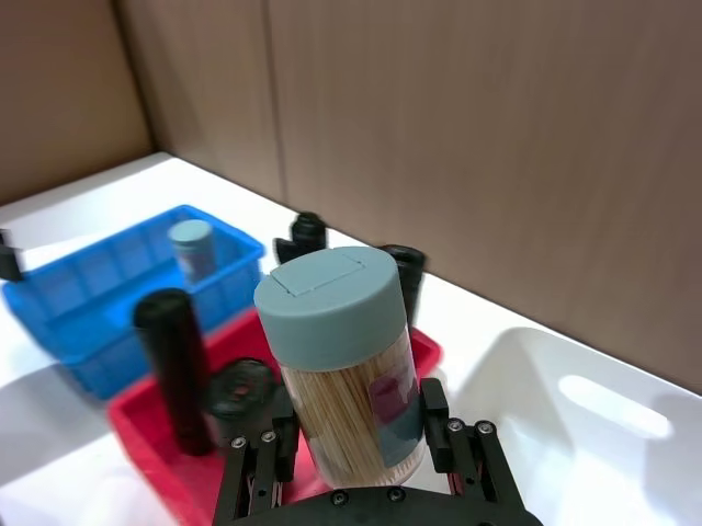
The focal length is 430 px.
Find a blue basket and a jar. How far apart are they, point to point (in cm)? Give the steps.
Blue basket: pixel (74, 301), depth ≈ 52.7 cm
Jar: pixel (330, 307), depth ≈ 11.8 cm
Offset in the image plane ≈ 33.5 cm
Depth offset = 52.7 - 11.8 = 40.9 cm
Distance = sqrt(offset in the image plane^2 + depth offset^2) = sqrt(33.5^2 + 40.9^2) = 52.9 cm
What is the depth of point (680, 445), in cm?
32.2
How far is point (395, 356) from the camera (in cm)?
13.2
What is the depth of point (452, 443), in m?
0.133
